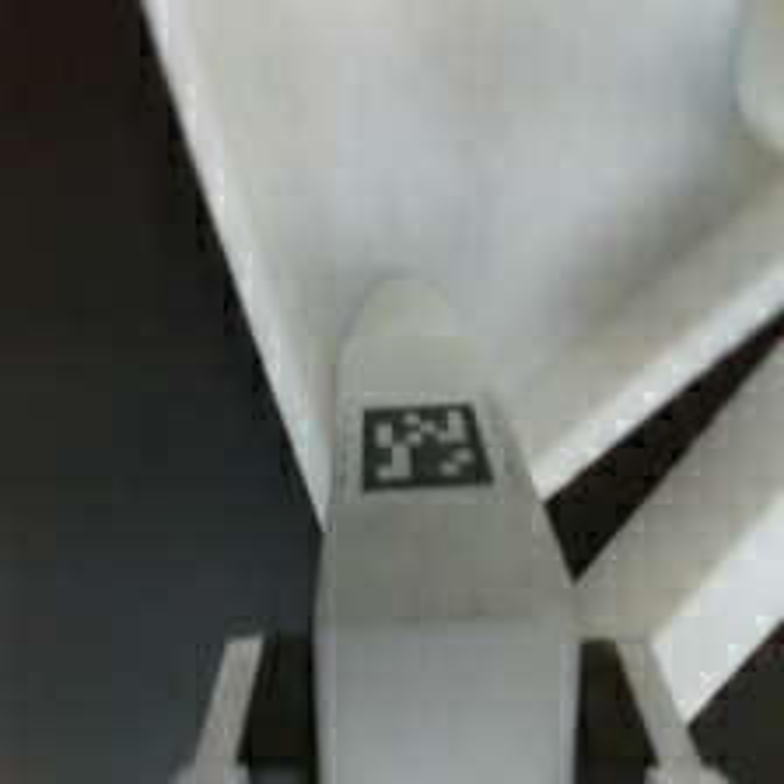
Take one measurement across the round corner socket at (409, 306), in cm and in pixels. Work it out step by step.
Actual span: about 2.3 cm
Opposite edges: (362, 306), (446, 306)
Span in the image = 446 - 362 = 84 px
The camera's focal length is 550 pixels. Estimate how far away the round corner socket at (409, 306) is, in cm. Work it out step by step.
Distance from the camera = focal length * actual span / span in the image = 550 * 2.3 / 84 = 15.1 cm
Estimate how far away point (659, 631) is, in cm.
14.6
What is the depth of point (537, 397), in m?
0.16
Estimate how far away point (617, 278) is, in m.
0.16
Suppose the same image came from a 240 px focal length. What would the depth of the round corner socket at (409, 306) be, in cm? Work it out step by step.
Distance from the camera = focal length * actual span / span in the image = 240 * 2.3 / 84 = 6.6 cm
